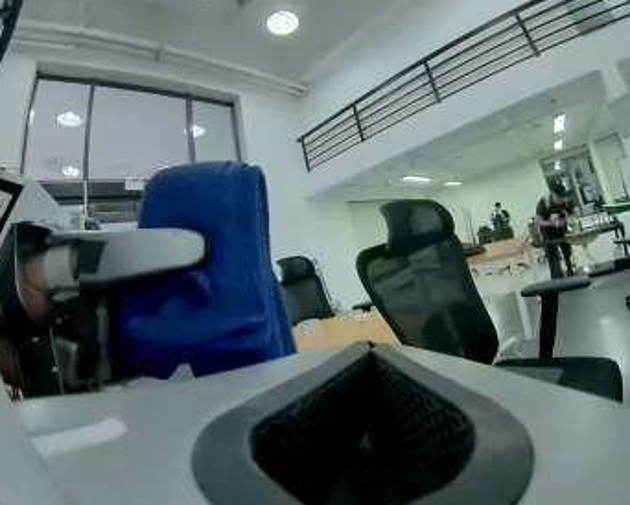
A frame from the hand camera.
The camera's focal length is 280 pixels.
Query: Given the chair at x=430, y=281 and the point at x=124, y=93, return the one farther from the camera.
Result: The point at x=124, y=93
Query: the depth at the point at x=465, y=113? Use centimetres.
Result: Around 309.7cm
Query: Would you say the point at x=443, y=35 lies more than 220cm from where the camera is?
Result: Yep
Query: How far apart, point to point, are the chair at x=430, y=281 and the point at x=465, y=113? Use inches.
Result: Around 133.2in
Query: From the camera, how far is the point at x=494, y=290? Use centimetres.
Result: Around 362.8cm
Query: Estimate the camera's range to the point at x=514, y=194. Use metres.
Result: Around 5.771m
